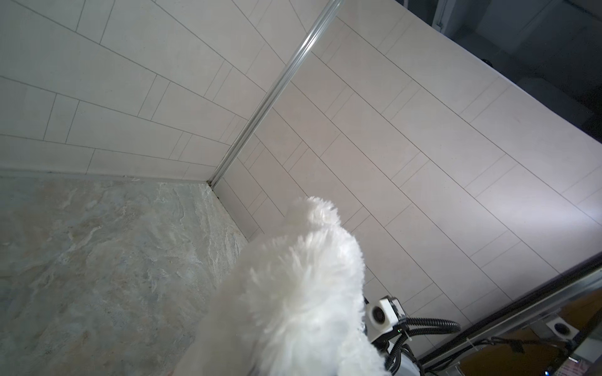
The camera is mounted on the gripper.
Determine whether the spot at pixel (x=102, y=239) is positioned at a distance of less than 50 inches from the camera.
yes
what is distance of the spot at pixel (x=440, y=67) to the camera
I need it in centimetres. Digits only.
64.0
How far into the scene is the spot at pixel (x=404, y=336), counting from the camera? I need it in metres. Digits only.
0.348
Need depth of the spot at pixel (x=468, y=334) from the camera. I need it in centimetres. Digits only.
60.6
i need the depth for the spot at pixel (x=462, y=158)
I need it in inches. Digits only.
24.6
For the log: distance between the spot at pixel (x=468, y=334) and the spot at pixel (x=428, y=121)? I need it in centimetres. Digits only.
60.0
